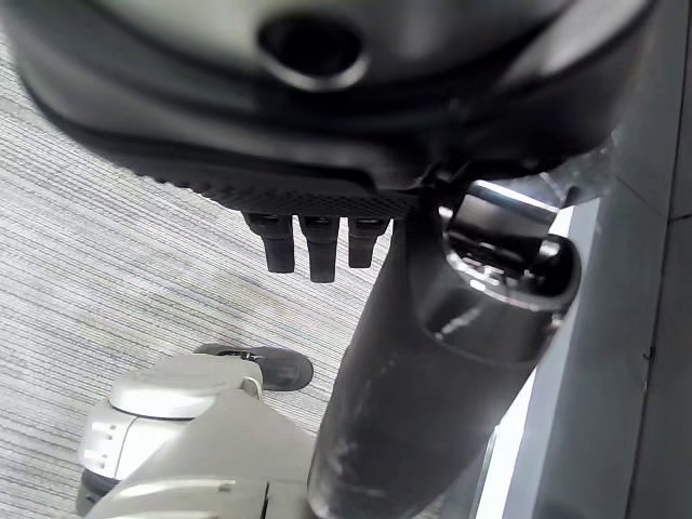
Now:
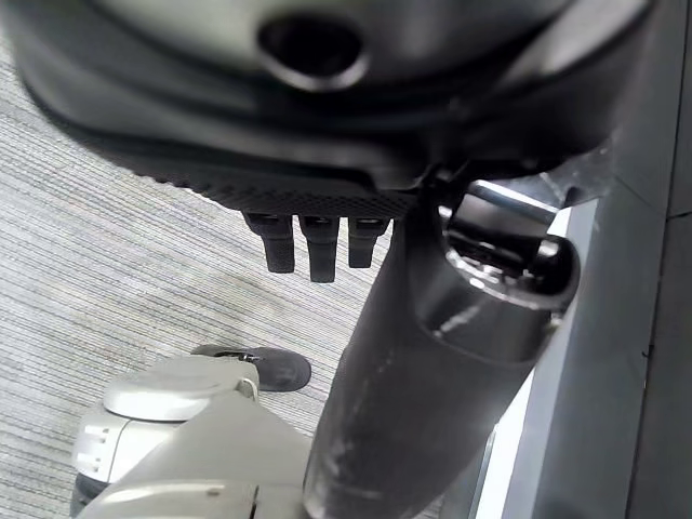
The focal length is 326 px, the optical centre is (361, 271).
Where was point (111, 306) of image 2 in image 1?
[115, 304]
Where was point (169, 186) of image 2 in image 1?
[170, 186]
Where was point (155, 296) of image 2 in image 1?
[158, 295]
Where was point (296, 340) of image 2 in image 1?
[299, 339]
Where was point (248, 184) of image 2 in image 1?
on the gripper
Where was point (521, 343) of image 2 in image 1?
on the gripper
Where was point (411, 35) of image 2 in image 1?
on the gripper
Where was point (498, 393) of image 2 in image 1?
[505, 391]
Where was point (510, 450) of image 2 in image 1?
[511, 450]
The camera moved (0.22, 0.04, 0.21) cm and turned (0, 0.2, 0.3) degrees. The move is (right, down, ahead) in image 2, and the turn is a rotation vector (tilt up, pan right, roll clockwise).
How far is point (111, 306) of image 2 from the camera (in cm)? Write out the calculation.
Same point in image 1: (115, 304)
Lens distortion: small
Corrected for the turn = (115, 304) rotated by (0, -0.2, -0.3) degrees = (113, 305)
Shift in x = 113 - 111 = 2 px, too small to triangulate
Estimated depth ≈ 50.6 cm
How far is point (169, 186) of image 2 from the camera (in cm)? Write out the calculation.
Same point in image 1: (170, 186)
Lens distortion: small
Corrected for the turn = (170, 186) rotated by (0, -0.2, -0.3) degrees = (168, 187)
Shift in x = 168 - 169 = -1 px, too small to triangulate
Estimated depth ≈ 54.3 cm
